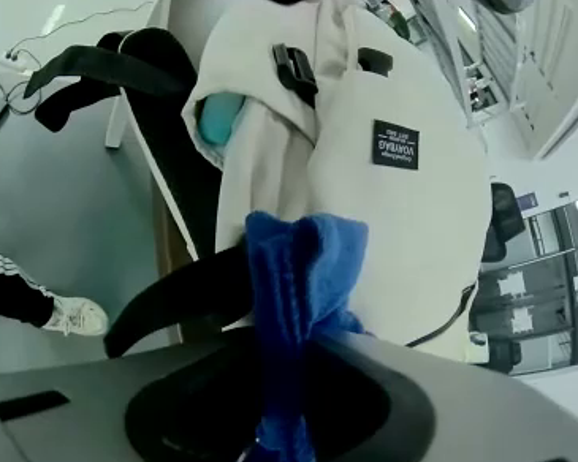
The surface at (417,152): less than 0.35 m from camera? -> yep
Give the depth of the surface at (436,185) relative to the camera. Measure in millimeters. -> The surface at (436,185) lies at roughly 173 mm from the camera.
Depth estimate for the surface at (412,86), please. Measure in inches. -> The range from the camera to the surface at (412,86) is 6.3 in.
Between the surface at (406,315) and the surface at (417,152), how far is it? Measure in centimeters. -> The actual distance between the surface at (417,152) and the surface at (406,315) is close to 12.2 cm.
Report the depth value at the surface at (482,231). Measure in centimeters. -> Looking through the camera, the surface at (482,231) is about 22.6 cm away.
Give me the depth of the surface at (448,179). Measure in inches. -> The surface at (448,179) has a depth from the camera of 7.1 in.
